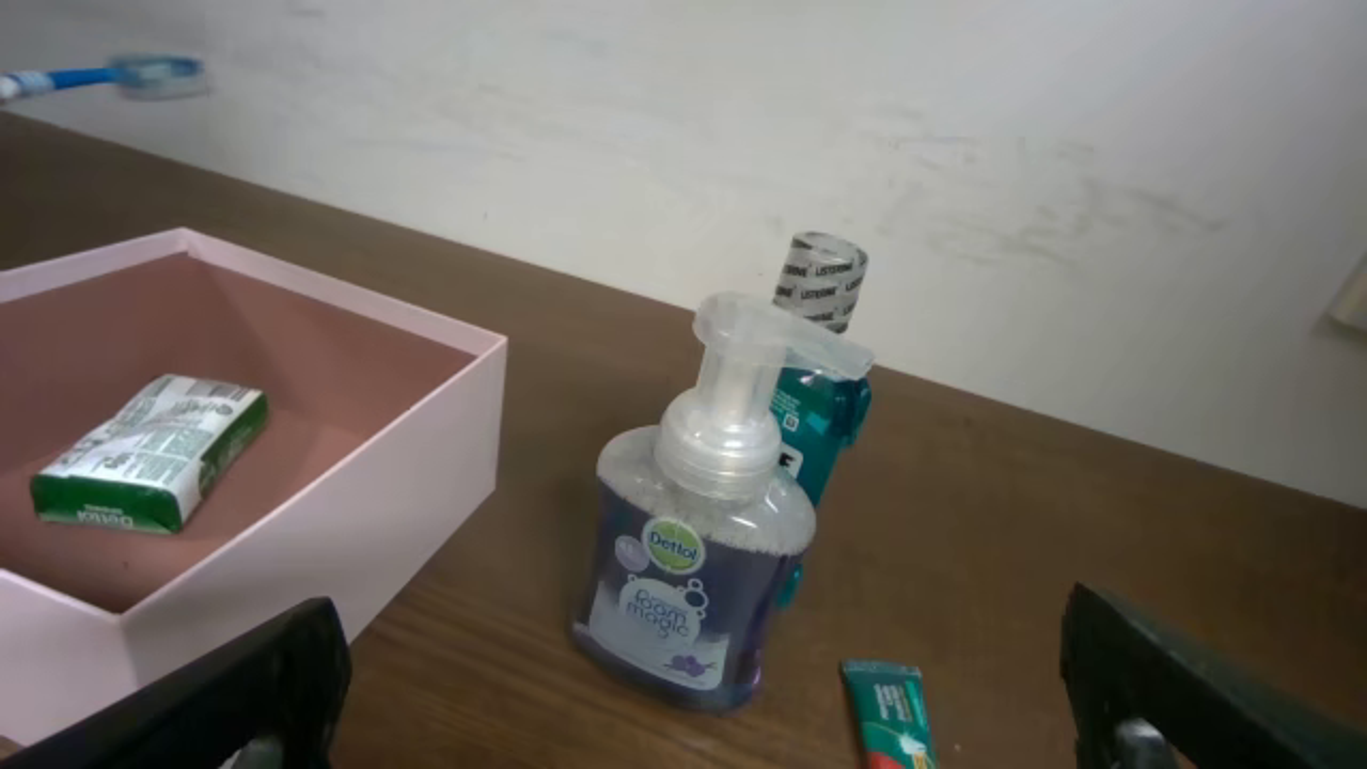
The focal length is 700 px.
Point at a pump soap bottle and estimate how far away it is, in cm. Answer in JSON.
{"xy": [710, 520], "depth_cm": 23.6}
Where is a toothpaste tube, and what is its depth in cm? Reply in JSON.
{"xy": [881, 684], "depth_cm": 29.8}
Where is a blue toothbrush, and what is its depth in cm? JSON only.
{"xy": [154, 77], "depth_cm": 66.3}
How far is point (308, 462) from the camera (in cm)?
35.8
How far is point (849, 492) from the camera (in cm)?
44.1
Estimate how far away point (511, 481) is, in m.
0.38
